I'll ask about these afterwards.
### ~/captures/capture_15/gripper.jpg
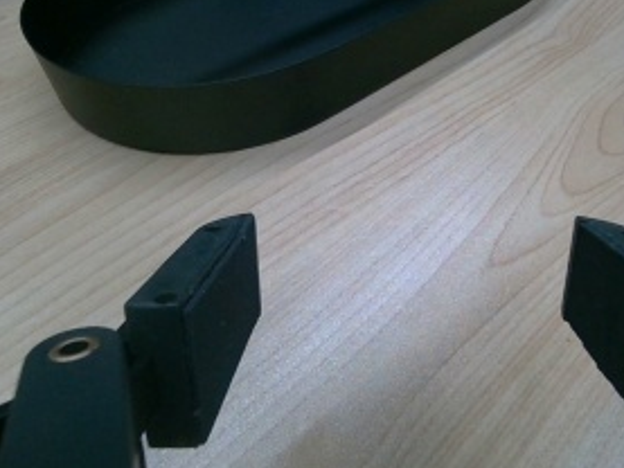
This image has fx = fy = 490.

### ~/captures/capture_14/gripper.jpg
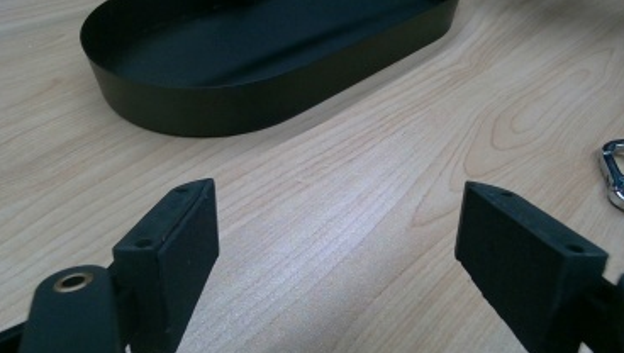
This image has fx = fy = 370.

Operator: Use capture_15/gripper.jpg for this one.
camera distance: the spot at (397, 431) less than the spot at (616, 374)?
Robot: no
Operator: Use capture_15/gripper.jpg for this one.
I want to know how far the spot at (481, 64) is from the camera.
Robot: about 22.1 centimeters
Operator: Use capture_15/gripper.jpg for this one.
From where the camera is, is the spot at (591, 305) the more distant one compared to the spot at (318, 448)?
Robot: no
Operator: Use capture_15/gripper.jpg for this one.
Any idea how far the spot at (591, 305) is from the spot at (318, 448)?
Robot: about 7.3 centimeters
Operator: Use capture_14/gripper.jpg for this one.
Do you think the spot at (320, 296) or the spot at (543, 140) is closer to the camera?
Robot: the spot at (320, 296)
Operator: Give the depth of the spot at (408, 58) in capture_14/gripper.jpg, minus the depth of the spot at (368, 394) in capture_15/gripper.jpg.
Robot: 13.4 centimeters
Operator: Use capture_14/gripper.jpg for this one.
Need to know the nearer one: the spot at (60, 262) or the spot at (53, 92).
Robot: the spot at (60, 262)
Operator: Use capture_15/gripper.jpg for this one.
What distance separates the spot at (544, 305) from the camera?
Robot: about 14.0 centimeters
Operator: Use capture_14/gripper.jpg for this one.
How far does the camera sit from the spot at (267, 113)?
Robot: about 19.8 centimeters
